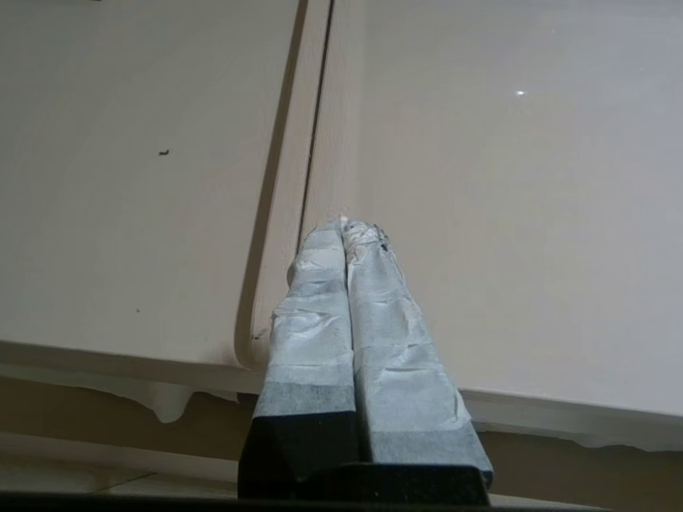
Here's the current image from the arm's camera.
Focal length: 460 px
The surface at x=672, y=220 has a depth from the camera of thirty centimetres.
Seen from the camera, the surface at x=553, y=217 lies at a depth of twenty-nine centimetres.
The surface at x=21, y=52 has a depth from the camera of thirty-two centimetres.
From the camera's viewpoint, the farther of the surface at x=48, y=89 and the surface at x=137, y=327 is the surface at x=48, y=89.
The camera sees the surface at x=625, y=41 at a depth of thirty-seven centimetres.
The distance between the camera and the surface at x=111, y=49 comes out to thirty-four centimetres.
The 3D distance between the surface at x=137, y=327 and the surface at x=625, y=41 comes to forty-one centimetres.
